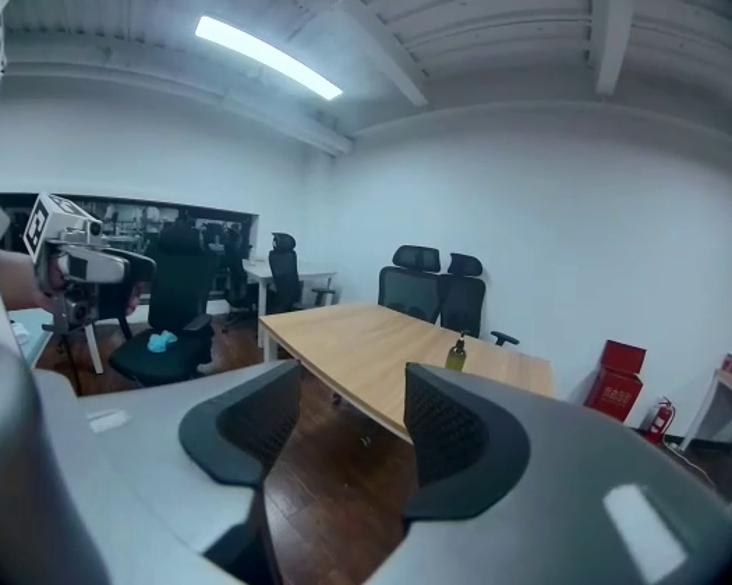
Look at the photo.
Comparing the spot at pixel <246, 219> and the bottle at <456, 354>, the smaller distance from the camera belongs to the bottle at <456, 354>.
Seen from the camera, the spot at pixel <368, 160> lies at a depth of 1.8 m.
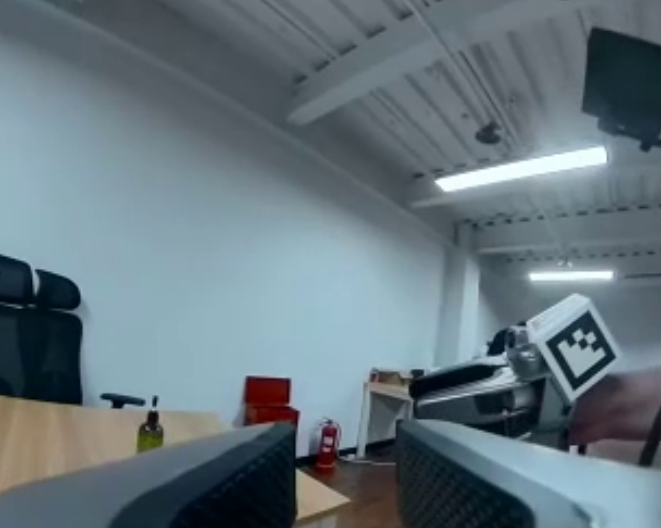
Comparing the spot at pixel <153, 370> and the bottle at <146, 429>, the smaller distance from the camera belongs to the bottle at <146, 429>.
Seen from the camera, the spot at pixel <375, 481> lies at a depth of 2.0 m.
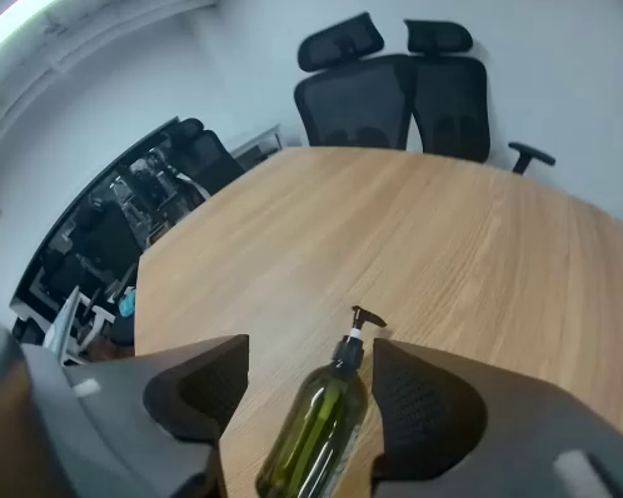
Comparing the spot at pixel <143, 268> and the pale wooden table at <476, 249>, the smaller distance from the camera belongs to the pale wooden table at <476, 249>.
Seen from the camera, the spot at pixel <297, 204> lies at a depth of 0.4 m.
